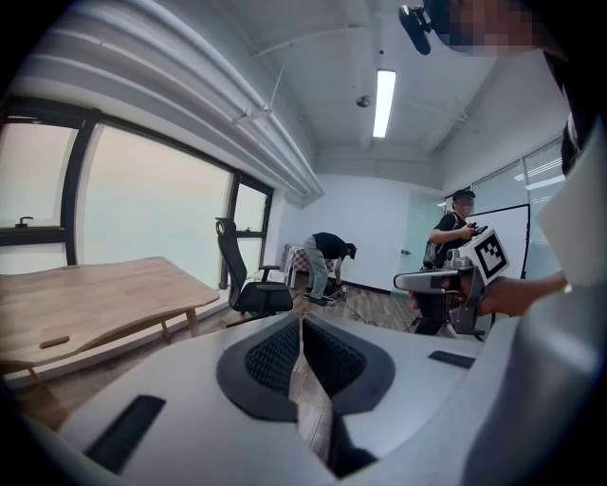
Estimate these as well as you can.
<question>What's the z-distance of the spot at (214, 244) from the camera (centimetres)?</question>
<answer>Close to 169.1 centimetres.</answer>
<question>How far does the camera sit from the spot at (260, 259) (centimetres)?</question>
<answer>It's 269.9 centimetres away.</answer>
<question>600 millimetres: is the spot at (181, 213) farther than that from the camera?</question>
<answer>Yes.</answer>
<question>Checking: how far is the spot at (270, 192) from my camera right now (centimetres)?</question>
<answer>It's roughly 250.7 centimetres from the lens.</answer>
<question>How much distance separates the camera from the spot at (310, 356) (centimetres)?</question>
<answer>Looks like 9.0 centimetres.</answer>
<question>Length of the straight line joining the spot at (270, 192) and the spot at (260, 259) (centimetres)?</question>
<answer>128.7 centimetres or so.</answer>
